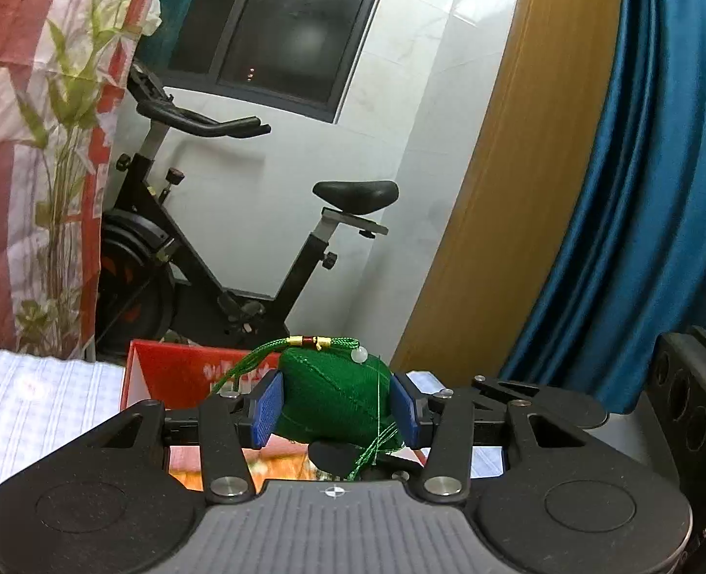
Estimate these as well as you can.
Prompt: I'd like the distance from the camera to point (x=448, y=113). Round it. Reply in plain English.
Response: Point (x=448, y=113) lies at roughly 0.98 metres from the camera.

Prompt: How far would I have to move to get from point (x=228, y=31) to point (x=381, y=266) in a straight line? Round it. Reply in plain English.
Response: The 3D distance between point (x=228, y=31) and point (x=381, y=266) comes to 1.07 metres.

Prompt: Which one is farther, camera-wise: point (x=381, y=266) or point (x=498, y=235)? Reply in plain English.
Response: Of point (x=381, y=266) and point (x=498, y=235), the more remote from the camera is point (x=381, y=266).

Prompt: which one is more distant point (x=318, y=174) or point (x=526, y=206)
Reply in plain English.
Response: Of point (x=318, y=174) and point (x=526, y=206), the one sitting further away is point (x=318, y=174).

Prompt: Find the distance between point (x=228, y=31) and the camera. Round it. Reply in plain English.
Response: The range from the camera to point (x=228, y=31) is 1.07 metres.

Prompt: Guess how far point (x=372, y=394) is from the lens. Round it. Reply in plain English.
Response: Along the camera's viewing axis, point (x=372, y=394) is 0.14 metres out.

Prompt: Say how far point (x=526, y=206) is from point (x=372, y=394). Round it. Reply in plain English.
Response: Measured point to point, point (x=526, y=206) and point (x=372, y=394) are 0.76 metres apart.

